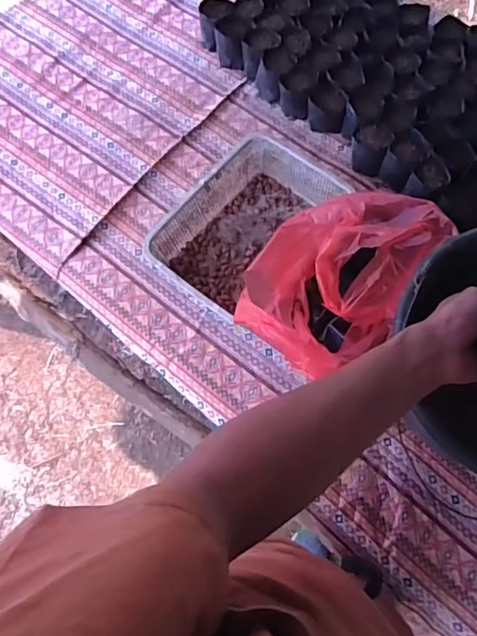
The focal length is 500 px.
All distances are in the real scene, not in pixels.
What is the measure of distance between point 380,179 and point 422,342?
19.47 inches

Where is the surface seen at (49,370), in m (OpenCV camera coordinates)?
(-0.582, 0.159, 1.653)

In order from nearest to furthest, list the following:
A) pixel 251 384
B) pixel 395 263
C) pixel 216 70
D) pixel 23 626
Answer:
pixel 23 626, pixel 395 263, pixel 251 384, pixel 216 70

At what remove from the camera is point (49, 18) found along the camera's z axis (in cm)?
105.5

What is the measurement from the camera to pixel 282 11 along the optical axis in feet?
3.053

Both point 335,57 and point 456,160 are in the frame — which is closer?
point 456,160

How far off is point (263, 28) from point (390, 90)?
10.62 inches

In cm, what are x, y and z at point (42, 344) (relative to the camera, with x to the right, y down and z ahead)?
(-62.0, 8.1, 169.3)

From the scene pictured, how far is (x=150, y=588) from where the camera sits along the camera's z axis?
9.72 inches

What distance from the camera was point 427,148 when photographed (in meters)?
0.791

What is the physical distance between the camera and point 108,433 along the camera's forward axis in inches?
61.72

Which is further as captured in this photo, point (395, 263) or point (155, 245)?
point (155, 245)

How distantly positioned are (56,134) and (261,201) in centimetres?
40.4

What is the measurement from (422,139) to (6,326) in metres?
1.448

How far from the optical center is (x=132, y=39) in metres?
1.018

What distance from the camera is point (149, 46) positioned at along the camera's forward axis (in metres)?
1.009

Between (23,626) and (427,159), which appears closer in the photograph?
(23,626)

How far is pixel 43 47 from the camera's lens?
3.359 feet

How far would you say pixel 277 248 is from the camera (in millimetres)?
697

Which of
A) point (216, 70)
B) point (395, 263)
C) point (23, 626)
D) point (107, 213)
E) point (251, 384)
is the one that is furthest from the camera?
point (216, 70)

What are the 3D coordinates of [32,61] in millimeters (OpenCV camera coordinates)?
(-399, -505, 1016)

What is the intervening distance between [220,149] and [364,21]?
366 millimetres

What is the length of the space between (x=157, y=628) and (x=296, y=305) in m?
0.512
